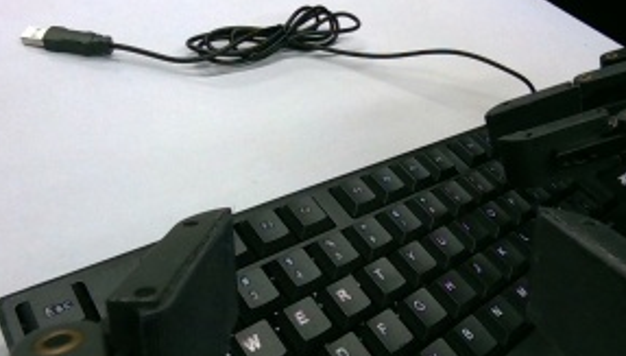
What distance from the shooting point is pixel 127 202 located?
21.2 cm

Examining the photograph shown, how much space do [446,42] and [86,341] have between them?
1.322ft

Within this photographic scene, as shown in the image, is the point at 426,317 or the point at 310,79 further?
the point at 310,79

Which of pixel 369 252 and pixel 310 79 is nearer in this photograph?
pixel 369 252

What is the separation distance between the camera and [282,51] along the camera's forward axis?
1.114 feet

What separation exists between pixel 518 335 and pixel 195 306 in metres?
0.15

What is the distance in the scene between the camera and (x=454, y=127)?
31.4cm

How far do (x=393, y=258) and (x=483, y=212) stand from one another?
0.06 m

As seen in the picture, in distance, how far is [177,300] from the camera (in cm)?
7.1

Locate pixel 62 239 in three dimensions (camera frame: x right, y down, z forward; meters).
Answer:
(-0.098, 0.024, 0.191)

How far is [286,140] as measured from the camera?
266mm

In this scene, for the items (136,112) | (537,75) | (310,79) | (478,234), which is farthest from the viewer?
(537,75)

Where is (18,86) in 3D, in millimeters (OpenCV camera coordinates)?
(-149, -46, 254)

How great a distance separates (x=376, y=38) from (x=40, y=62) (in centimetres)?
23.6

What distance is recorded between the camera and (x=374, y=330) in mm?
163

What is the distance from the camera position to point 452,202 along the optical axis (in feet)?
0.73

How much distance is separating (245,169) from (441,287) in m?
0.11

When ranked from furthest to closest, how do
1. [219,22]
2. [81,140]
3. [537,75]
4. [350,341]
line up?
[537,75]
[219,22]
[81,140]
[350,341]

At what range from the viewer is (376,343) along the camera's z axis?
0.16 metres

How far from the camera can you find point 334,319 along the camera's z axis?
0.17 meters

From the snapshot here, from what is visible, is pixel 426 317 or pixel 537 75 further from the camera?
pixel 537 75

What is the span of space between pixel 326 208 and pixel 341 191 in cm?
1.2

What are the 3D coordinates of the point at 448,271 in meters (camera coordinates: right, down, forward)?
(0.056, 0.039, 0.191)
